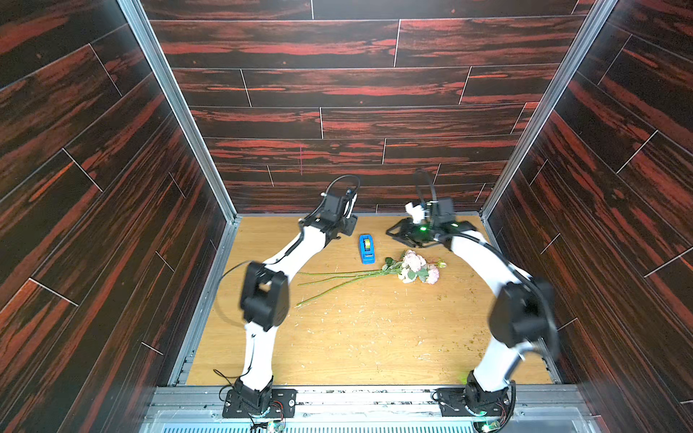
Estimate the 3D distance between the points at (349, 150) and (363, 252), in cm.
38.9
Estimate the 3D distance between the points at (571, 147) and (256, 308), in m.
0.971
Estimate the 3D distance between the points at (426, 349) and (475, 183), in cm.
70.8
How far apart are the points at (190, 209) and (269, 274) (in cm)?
57.3
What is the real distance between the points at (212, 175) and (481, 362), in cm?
110.0
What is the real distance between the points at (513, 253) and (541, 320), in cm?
63.7
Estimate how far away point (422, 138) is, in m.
0.943
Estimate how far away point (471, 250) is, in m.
0.593
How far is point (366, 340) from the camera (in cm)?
86.4
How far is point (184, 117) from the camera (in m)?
0.872
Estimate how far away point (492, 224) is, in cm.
122.6
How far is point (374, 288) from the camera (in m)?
0.982
